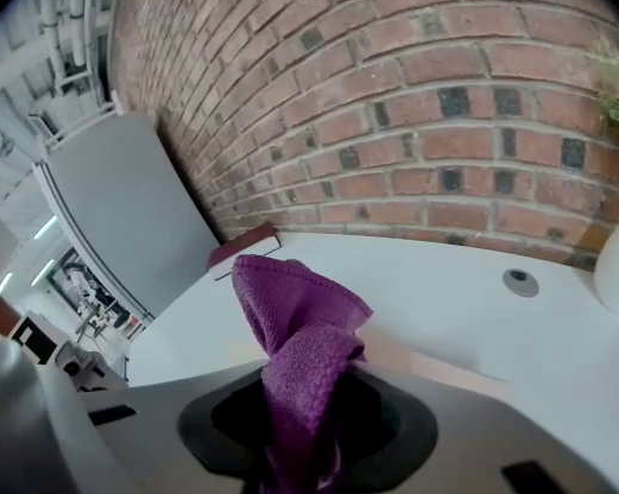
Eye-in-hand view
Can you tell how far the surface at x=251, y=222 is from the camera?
72.4 centimetres
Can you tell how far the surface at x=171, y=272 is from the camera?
74.3 centimetres
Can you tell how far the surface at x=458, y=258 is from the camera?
25.6 centimetres
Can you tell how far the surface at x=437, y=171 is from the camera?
25.5 centimetres
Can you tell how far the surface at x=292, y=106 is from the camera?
33.6 centimetres
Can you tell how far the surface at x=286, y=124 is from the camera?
37.1 centimetres
